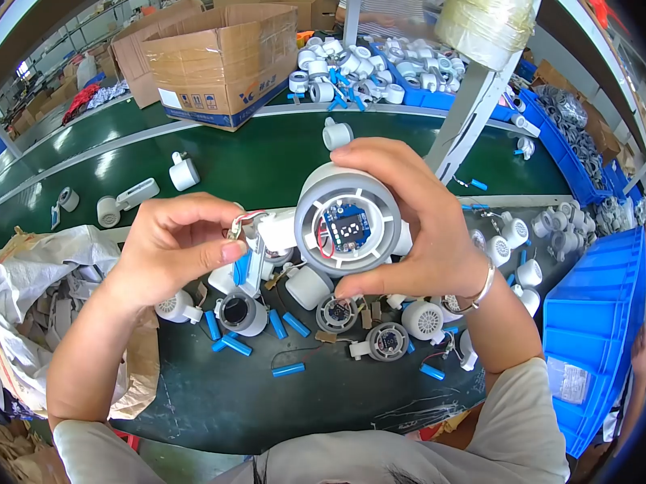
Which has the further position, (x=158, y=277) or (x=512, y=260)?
(x=512, y=260)

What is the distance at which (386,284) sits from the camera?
14.4 centimetres

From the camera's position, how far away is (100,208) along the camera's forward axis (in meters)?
0.390

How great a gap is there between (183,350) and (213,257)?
0.310 metres

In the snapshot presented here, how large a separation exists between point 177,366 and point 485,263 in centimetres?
45.0

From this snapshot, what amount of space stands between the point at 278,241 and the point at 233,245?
0.029m

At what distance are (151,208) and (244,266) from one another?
114mm

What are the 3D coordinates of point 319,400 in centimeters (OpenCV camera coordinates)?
(-0.1, 25.0, 33.5)

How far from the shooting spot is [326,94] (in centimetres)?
60.4

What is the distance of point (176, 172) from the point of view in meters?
0.440

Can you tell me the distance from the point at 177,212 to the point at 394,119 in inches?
30.68

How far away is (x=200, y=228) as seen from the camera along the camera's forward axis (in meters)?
0.184

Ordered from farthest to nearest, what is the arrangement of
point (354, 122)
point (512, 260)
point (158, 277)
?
point (354, 122) → point (512, 260) → point (158, 277)

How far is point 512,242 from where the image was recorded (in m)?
0.437

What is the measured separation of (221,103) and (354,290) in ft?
1.792

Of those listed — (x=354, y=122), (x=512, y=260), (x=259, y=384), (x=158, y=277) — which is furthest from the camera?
(x=354, y=122)

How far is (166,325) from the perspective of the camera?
1.177 ft

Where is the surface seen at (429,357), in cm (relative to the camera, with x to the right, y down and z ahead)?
(18.2, 19.4, 36.1)

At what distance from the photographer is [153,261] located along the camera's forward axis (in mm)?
128

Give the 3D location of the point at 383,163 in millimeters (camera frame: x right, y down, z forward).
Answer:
(33, -42, 126)

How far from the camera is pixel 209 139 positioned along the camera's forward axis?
0.624 metres

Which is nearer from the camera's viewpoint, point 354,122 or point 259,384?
point 259,384
